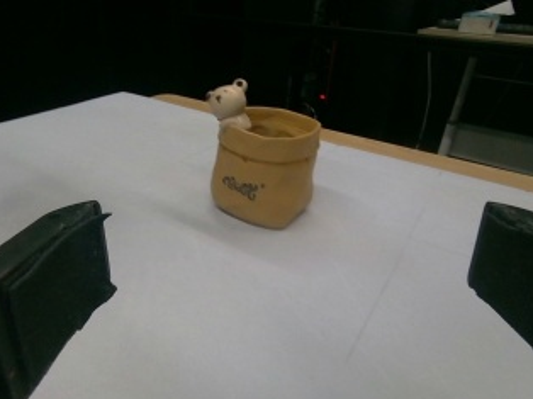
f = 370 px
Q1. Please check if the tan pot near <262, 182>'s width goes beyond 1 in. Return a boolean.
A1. True

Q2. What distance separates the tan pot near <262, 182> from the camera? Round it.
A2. About 27 cm

